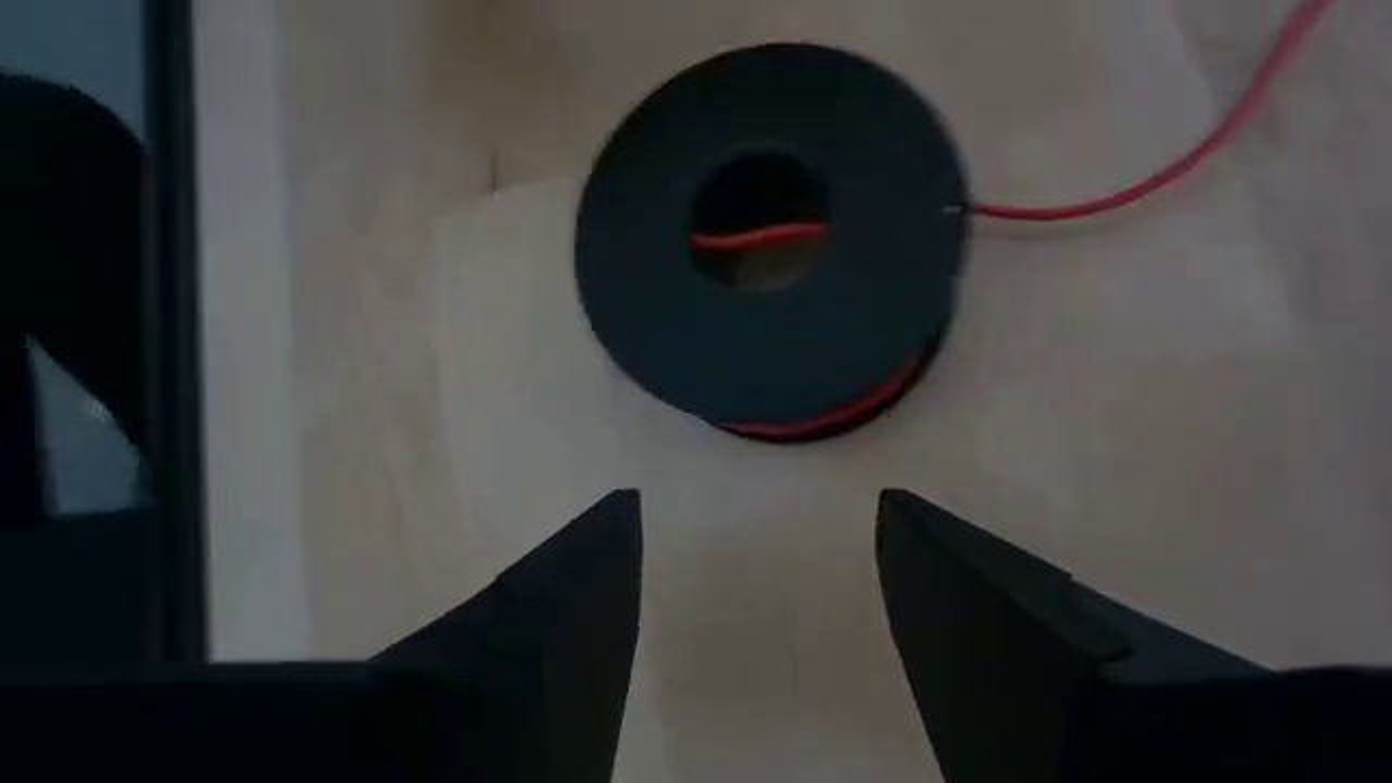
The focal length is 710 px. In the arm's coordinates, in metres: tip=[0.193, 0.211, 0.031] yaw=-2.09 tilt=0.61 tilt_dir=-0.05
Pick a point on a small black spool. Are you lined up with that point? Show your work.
Small black spool: pixel (786, 133)
Going straight down, the gripper lands at: (807, 517)
Error right in the picture ≈ 0.004 m
Error up in the picture ≈ 0.062 m
Picture right, in the arm's axes = (cos(yaw), sin(yaw)) = (cos(-2.09), sin(-2.09)) = (-0.496, -0.868)
Picture up, in the arm's axes = (-sin(yaw), cos(yaw)) = (0.868, -0.496)
Move = error right × picture right + error up × picture up = 0.004 × (-0.496, -0.868) + 0.062 × (0.868, -0.496) = (0.052, -0.034) m
Target = tip + move = (0.193, 0.211) + (0.052, -0.034) = (0.245, 0.177) m
Length of the move = √(0.052² + (-0.034)²) = 0.062 m
Lined up (within 0.02 m)? 0.062 ≥ 0.02, so no
